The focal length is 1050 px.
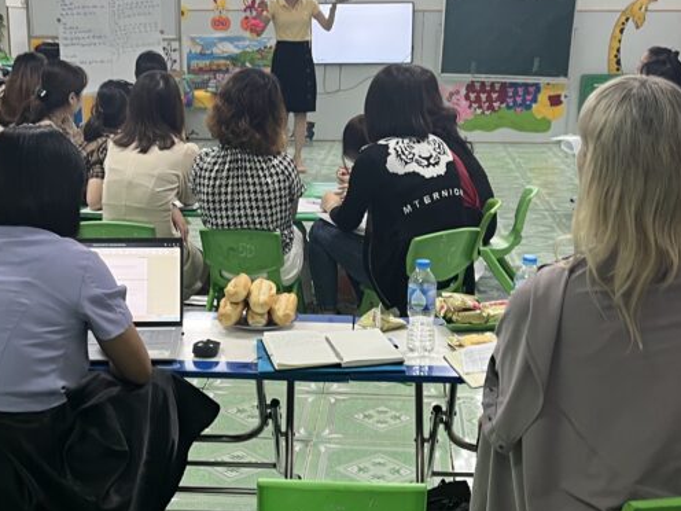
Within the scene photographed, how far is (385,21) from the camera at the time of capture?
455 inches

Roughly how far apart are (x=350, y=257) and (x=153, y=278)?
1682mm

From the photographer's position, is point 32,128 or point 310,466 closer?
point 32,128

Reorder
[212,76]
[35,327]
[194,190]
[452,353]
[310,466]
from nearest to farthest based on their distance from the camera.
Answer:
[35,327] < [452,353] < [310,466] < [194,190] < [212,76]

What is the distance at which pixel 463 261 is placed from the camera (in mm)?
4241

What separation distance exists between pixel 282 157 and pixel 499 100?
25.7ft

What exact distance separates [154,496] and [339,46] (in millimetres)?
9407

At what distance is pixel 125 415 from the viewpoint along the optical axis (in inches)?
100

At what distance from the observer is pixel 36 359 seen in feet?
7.71

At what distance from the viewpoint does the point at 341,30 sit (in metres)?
11.5

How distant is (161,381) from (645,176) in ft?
4.28

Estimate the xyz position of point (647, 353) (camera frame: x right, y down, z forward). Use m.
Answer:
(0.58, 0.19, 2.04)

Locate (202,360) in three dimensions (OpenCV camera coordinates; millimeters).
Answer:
(-369, 281, 2784)

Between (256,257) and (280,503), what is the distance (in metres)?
2.00

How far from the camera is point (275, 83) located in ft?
13.6

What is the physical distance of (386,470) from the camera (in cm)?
363

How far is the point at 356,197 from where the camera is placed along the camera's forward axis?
4.29 m

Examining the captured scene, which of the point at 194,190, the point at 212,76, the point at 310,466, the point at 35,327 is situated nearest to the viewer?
the point at 35,327

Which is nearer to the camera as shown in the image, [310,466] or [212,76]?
[310,466]

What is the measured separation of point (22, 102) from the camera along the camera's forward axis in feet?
19.9

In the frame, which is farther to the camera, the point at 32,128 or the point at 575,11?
the point at 575,11

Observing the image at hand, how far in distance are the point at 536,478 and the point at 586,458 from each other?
4.4 inches

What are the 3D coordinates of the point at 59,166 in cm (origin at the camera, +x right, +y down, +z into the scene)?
(-66, -21, 246)
